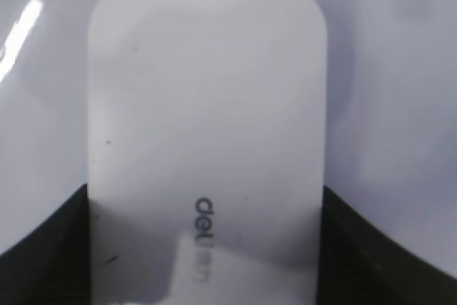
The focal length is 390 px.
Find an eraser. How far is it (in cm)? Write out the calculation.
Pixel: (207, 147)
Opposite edges: (88, 154), (323, 154)
Size in the image = 323 - 88 = 235 px
Physical size ≈ 6.0 cm
Distance from the camera = focal length · physical size / size in the image = 390 · 6.0 / 235 = 10.0 cm
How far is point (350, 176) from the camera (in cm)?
13.1
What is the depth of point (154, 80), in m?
0.099
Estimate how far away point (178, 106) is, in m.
0.099
